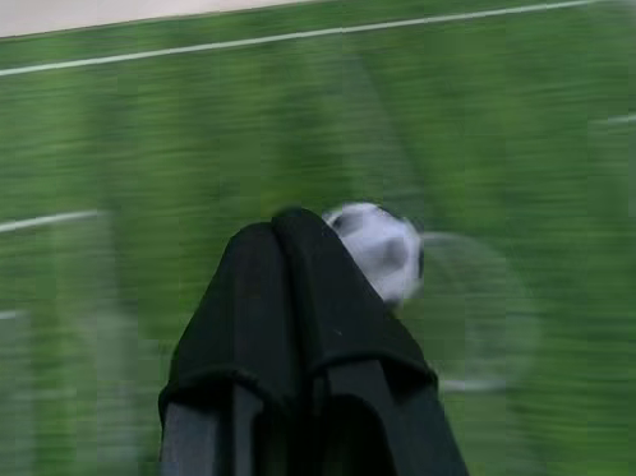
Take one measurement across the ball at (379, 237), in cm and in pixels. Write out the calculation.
Actual span ≈ 2.6 cm
Endpoints: (355, 203), (417, 289)
Span in pixels = √((417 - 355)² + (289 - 203)²) = 106 px
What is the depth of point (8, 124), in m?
0.14
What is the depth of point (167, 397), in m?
0.06
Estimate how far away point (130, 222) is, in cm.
12.8
